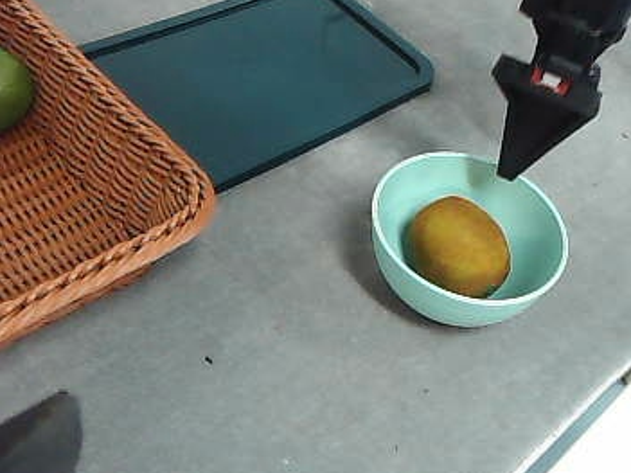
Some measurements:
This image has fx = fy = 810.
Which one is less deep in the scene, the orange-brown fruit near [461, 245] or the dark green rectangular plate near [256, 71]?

the orange-brown fruit

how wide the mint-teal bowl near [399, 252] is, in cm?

11.9 cm

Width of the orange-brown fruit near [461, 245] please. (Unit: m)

0.066 m

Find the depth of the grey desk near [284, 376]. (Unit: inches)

17.6 in

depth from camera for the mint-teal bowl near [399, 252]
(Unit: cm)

51.3 cm

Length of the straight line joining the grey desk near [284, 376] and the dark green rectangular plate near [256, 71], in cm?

26.1 cm

